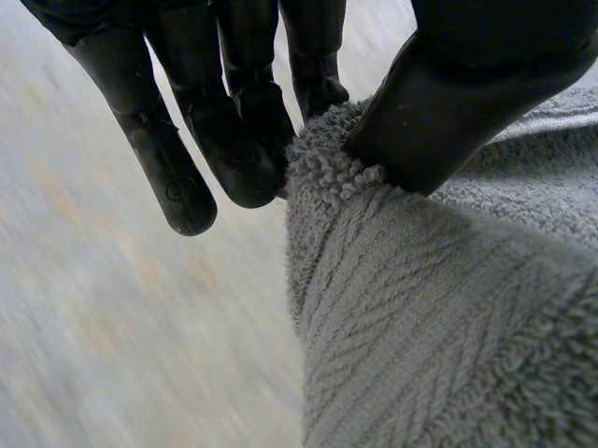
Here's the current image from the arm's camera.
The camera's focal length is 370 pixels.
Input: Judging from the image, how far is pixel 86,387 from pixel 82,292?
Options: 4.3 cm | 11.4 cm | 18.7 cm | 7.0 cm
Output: 11.4 cm
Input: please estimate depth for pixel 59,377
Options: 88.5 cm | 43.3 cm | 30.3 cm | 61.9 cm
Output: 43.3 cm
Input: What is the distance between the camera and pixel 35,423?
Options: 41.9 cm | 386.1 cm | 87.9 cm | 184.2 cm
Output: 41.9 cm
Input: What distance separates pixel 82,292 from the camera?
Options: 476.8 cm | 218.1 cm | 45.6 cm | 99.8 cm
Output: 45.6 cm
